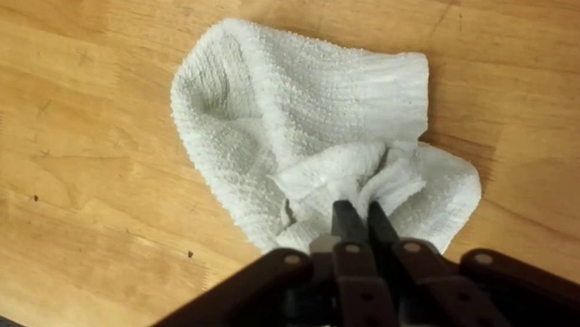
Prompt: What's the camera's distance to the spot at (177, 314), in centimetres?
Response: 10 centimetres or so.

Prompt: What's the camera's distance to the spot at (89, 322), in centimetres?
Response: 41 centimetres or so.

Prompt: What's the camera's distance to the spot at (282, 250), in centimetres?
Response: 12 centimetres or so.

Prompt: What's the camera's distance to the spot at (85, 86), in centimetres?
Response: 35 centimetres or so.

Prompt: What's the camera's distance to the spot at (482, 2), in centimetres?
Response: 26 centimetres or so.

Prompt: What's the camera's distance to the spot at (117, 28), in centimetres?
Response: 33 centimetres or so.

